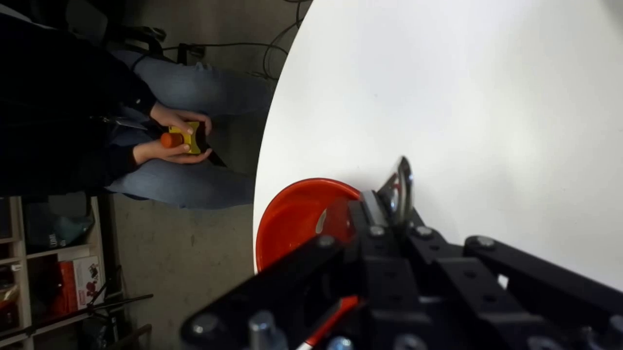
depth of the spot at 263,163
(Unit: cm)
45.4cm
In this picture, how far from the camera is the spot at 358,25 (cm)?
37.1cm
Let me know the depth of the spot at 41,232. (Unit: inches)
66.5in
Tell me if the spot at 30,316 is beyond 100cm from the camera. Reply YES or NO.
YES
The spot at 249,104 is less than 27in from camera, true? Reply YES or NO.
NO
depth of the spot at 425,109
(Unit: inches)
13.2in
